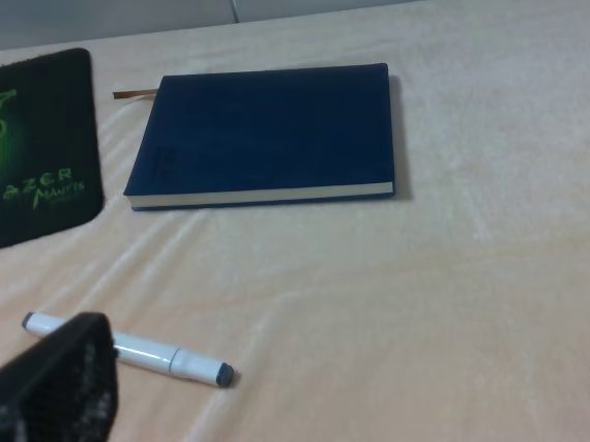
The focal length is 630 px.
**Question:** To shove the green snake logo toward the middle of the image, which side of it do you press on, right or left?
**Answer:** Left

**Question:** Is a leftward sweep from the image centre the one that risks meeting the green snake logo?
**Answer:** Yes

